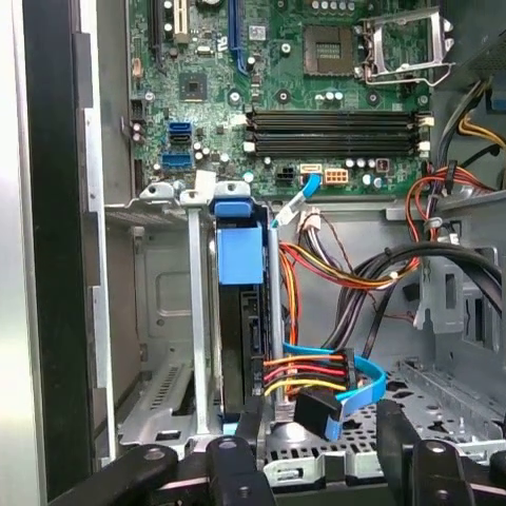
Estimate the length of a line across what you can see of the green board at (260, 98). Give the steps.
Real size ≈ 24.4 cm
Endpoints: (132, 98), (428, 98)
Apparent size = 428 - 132 = 296 px
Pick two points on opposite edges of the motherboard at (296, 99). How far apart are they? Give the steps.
Real size ≈ 24.5 cm
Endpoints: (131, 99), (429, 99)
Apparent size = 429 - 131 = 298 px
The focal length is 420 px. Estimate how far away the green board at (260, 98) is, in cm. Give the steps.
Distance from the camera = focal length × real size / apparent size = 420 × 24.4 / 296 = 34.6 cm
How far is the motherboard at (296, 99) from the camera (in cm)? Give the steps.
Distance from the camera = focal length × real size / apparent size = 420 × 24.5 / 298 = 34.5 cm
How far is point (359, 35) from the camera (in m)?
0.347
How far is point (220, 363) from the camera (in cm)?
20.3
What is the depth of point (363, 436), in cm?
23.8
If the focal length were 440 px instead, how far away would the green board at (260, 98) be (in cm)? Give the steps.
Distance from the camera = focal length × real size / apparent size = 440 × 24.4 / 296 = 36.3 cm
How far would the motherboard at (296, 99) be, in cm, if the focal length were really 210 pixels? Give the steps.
Distance from the camera = focal length × real size / apparent size = 210 × 24.5 / 298 = 17.3 cm
